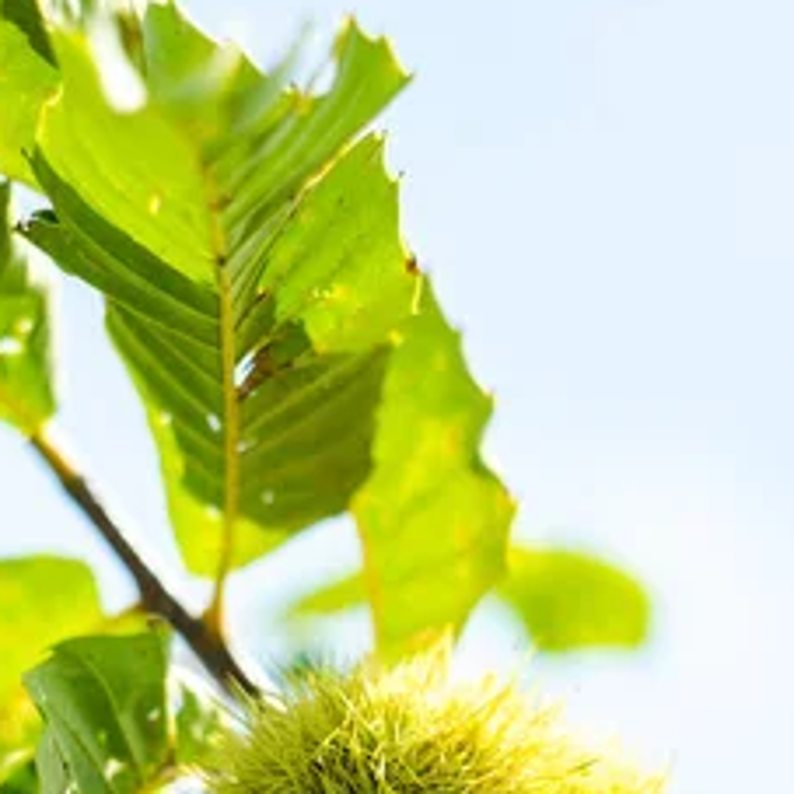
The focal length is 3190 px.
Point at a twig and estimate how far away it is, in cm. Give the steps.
Position in the image: (145, 575)
Endpoints: (29, 435), (250, 697)
Size in pixels = √((250 − 29)² + (697 − 435)²) = 343 px
Actual size ≈ 4.7 cm
Depth = focal length × actual size ÷ size in pixels = 3190 × 4.7 ÷ 343 = 43.7 cm
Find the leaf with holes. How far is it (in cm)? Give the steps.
Position in the image: (229, 257)
Endpoints: (159, 5), (299, 529)
Size in pixels = √((299 − 159)² + (529 − 5)²) = 542 px
Actual size ≈ 6.7 cm
Depth = focal length × actual size ÷ size in pixels = 3190 × 6.7 ÷ 542 = 39.4 cm
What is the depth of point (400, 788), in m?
0.394
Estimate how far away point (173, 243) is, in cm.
38.2
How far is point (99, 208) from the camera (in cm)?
37.7
